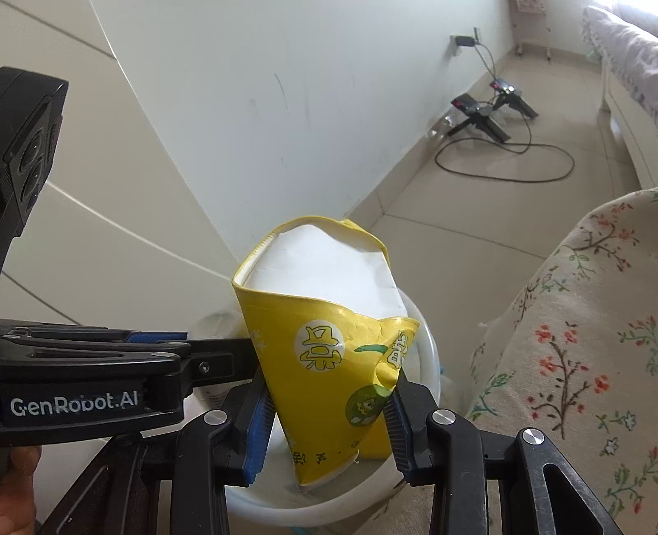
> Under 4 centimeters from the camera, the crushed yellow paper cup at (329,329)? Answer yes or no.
no
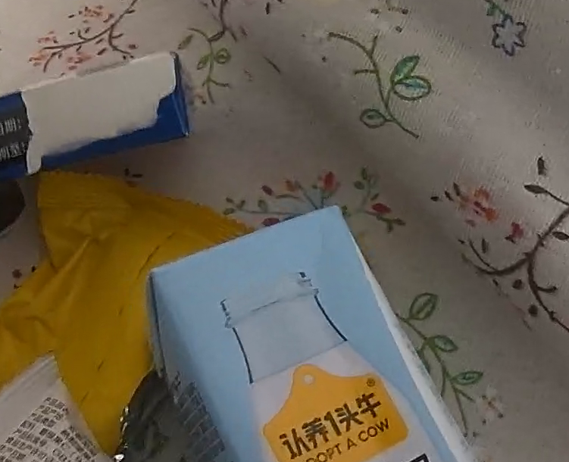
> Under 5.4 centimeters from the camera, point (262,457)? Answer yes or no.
no
